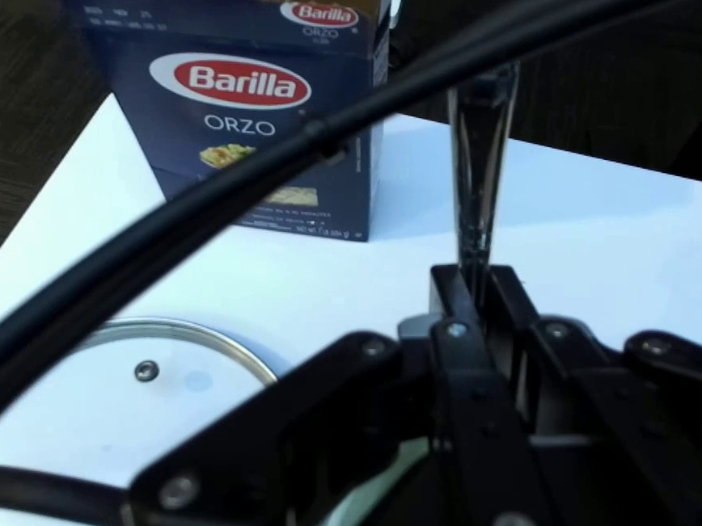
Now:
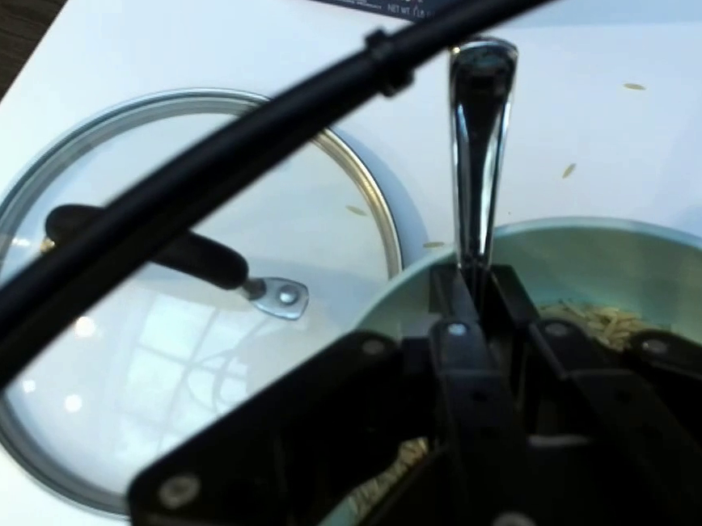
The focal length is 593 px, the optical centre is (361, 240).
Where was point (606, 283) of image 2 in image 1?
hidden
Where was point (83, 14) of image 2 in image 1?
[18, 252]
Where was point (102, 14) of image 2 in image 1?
[36, 251]
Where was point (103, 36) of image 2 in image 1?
[36, 272]
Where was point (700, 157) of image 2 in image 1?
hidden
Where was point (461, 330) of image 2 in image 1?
on the gripper
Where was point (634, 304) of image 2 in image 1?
hidden
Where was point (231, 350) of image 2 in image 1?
out of view
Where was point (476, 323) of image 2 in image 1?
on the gripper
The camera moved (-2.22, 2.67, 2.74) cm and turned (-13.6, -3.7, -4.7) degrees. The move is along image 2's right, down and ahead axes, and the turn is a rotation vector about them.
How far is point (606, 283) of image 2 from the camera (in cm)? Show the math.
Match in image 1: hidden, so can't triangulate
Estimated depth ≈ 18.4 cm
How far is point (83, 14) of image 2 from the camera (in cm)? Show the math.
Match in image 1: (18, 252)
Lens distortion: small
Corrected for the turn = (18, 252) rotated by (13.6, 3.7, 4.7) degrees = (64, 85)
Parallax in y = 85 - 14 = 71 px
Pixels from centre = 85 - 240 = -155 px
Depth = (focal length * move down - pixels from centre * move ahead) / parallax = (593 * 2.67 - (-155) * 2.74) / 71 = (1583.31 - (-424.7)) / 71 = 2008.01 / 71 = 28.3 cm
